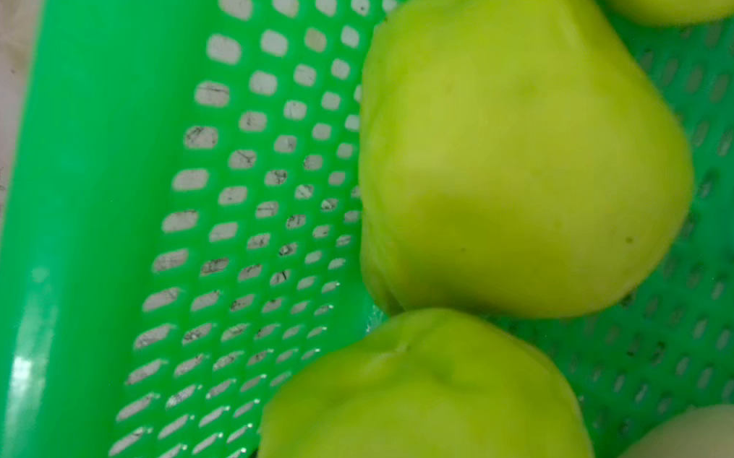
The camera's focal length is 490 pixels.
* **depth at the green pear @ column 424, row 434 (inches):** 2.6
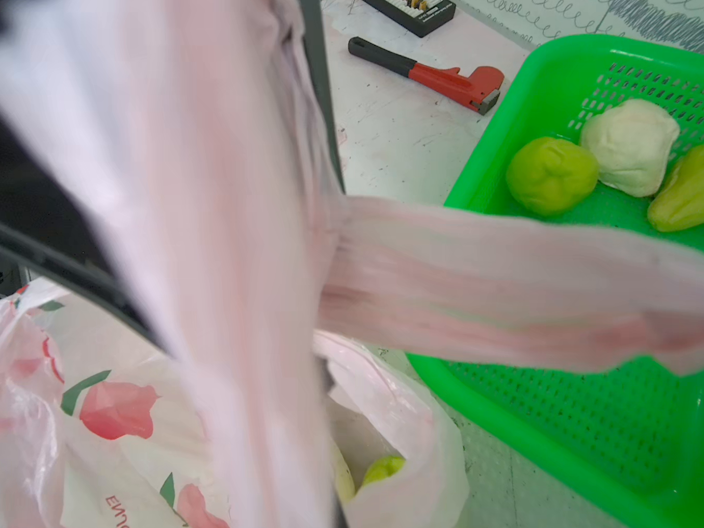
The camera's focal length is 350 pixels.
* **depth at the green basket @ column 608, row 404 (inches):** 12.8
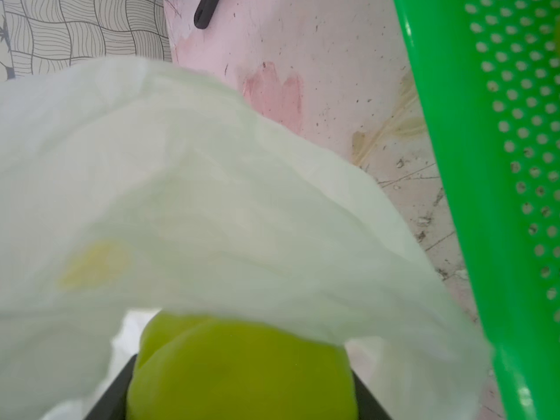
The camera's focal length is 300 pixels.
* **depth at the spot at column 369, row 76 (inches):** 9.6
